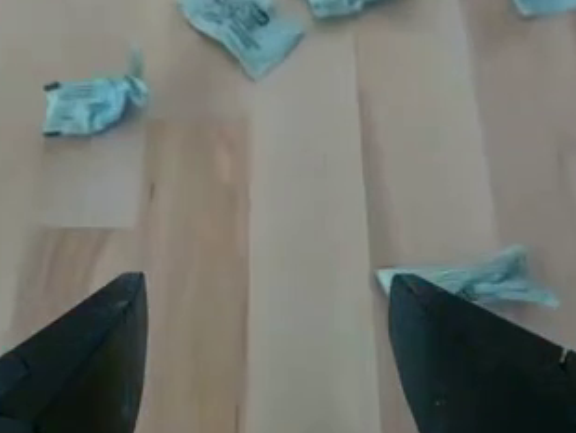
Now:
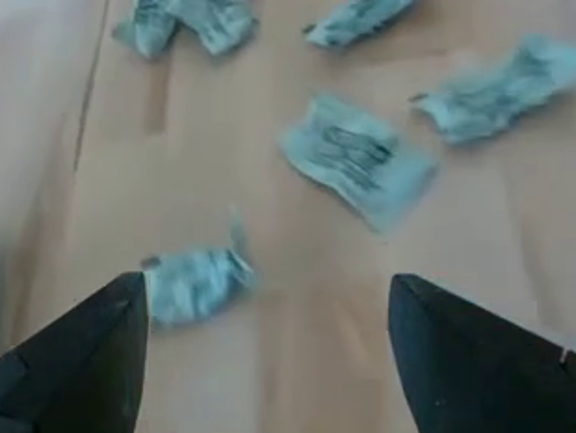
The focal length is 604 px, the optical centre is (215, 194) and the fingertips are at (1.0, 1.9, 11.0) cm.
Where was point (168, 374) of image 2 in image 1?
[61, 178]
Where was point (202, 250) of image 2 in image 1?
[102, 77]
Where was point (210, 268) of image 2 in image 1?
[110, 89]
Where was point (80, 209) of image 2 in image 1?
out of view
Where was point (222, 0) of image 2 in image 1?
out of view
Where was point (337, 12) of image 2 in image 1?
out of view
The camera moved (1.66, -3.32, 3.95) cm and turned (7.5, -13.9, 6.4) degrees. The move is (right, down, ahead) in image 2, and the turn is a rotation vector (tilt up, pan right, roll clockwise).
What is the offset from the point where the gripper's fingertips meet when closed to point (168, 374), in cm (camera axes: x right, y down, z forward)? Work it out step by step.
Same point in image 1: (61, 178)
Lens distortion: small
With the camera's turn undone = (61, 178) rotated by (-7.5, 13.9, -6.4) degrees = (214, 266)
Parallax in y = 266 - 374 = -108 px
Pixels from centre = 266 - 194 = 72 px
Depth = (focal length × move down - pixels from centre × move ahead) / parallax = (604 × (-3.32) - 72 × 3.95) / (-108) = (-2005.28 - 284.4) / (-108) = -2289.68 / (-108) = 21.2 cm
Right of the camera = (x - centre x) × depth / focal length = (168 - 215) × 21.2 / 604 = -1.6 cm
Down from the camera = (y - centre y) × depth / focal length = (374 - 194) × 21.2 / 604 = 6.3 cm
Offset = (right, down, depth) - fingertips = (-1.6, 6.3, 21.2) - (1.0, 1.9, 11.0) = (-2.6, 4.4, 10.2) cm
Between the fingers? no
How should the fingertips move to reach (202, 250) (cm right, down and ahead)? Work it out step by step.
Same point in image 1: (102, 77)
Lens distortion: small
With the camera's turn undone = (102, 77) rotated by (-7.5, 13.9, -6.4) degrees = (243, 164)
Parallax in y = 164 - 250 = -86 px
Pixels from centre = 164 - 194 = -30 px
Depth = (focal length × move down - pixels from centre × move ahead) / parallax = (604 × (-3.32) - (-30) × 3.95) / (-86) = (-2005.28 - (-118.5)) / (-86) = -1886.78 / (-86) = 21.9 cm
Right of the camera = (x - centre x) × depth / focal length = (202 - 215) × 21.9 / 604 = -0.5 cm
Down from the camera = (y - centre y) × depth / focal length = (250 - 194) × 21.9 / 604 = 2.0 cm
Offset = (right, down, depth) - fingertips = (-0.5, 2.0, 21.9) - (1.0, 1.9, 11.0) = (-1.5, 0.1, 10.9) cm
Between the fingers? no
